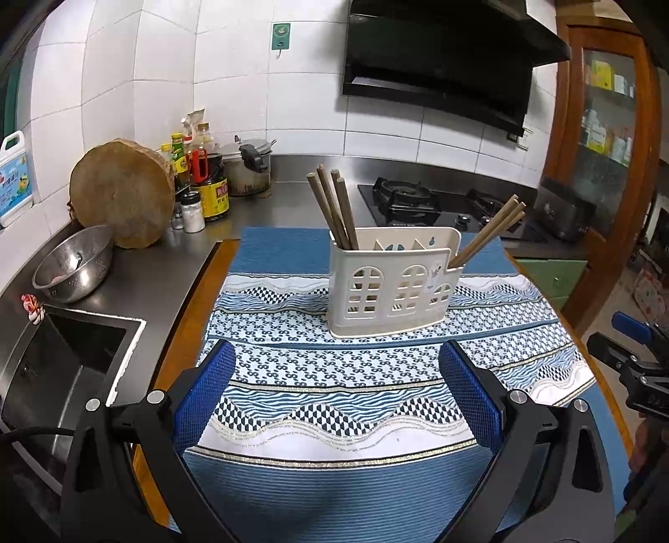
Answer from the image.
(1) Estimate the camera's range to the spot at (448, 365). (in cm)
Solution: 9.8
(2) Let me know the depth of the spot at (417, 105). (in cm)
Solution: 84.6
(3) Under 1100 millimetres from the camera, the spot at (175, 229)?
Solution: yes
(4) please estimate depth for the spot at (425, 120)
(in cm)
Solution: 93.5
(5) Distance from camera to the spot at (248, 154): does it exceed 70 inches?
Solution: no
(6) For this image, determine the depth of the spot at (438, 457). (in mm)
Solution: 220
